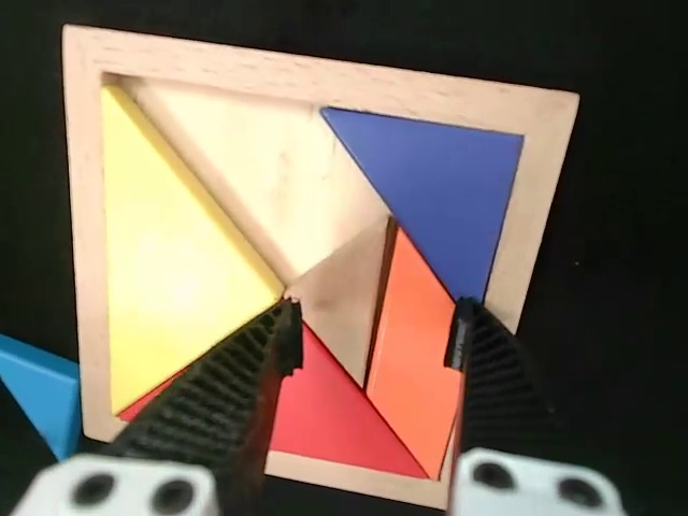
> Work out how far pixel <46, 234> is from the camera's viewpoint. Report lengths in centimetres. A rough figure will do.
Roughly 15 centimetres.
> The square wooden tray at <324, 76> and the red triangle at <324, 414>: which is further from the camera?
The red triangle.
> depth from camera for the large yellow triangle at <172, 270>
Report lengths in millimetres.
Roughly 135 millimetres.
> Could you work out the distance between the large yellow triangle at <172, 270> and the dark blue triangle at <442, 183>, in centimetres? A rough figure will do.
Roughly 8 centimetres.
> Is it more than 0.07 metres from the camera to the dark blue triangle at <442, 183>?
Yes.
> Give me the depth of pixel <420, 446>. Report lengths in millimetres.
Roughly 137 millimetres.
